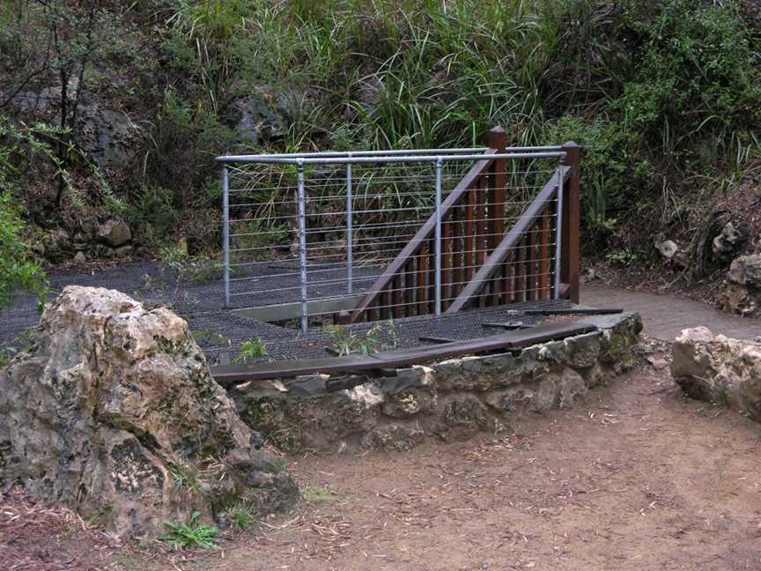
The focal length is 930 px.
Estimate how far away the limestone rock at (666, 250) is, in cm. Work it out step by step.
Endpoints: (655, 247), (678, 247)
Real size ≈ 21.8 cm
Size in pixels = 678 − 655 = 23 px
Depth = focal length × real size / size in pixels = 930 × 21.8 / 23 = 881.5 cm
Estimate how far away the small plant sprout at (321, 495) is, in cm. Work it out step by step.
Endpoints: (300, 493), (337, 495)
Real size ≈ 17.4 cm
Size in pixels = √((337 − 300)² + (495 − 493)²) = 37 px
Depth = focal length × real size / size in pixels = 930 × 17.4 / 37 = 437.4 cm
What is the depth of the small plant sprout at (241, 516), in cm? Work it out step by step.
Endpoints: (242, 504), (242, 531)
Real size ≈ 11.5 cm
Size in pixels = 531 − 504 = 27 px
Depth = focal length × real size / size in pixels = 930 × 11.5 / 27 = 396.1 cm
